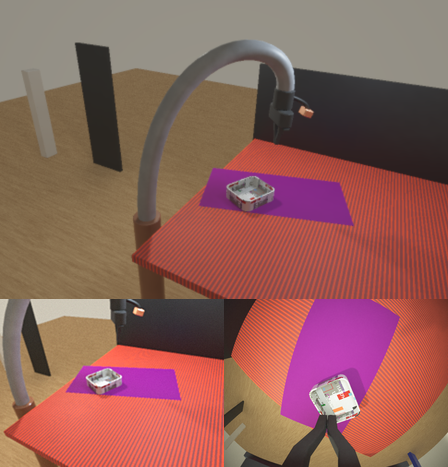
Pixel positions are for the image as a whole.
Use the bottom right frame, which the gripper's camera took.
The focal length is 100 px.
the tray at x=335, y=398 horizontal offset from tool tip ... right by 0.3 inches
